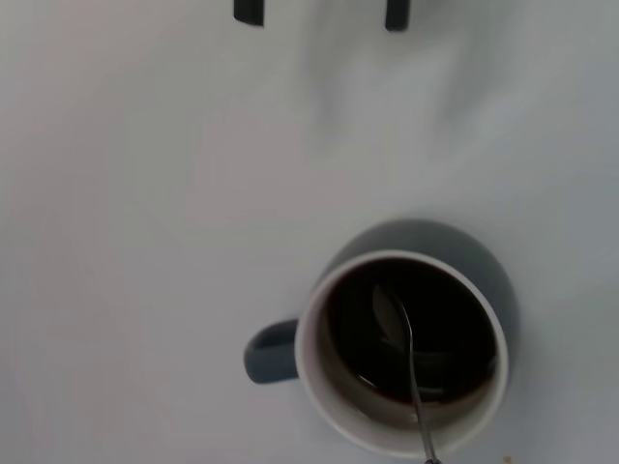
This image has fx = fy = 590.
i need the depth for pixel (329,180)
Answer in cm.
Roughly 30.6 centimeters from the viewpoint.
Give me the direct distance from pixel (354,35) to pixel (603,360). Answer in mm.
196 millimeters or so.
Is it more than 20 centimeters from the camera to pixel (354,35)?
yes
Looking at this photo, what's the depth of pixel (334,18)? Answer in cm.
Pixel (334,18) sits about 29.6 centimeters away.
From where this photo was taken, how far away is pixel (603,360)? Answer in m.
Around 0.278 meters.
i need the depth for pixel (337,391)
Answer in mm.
I'd estimate 251 millimeters.
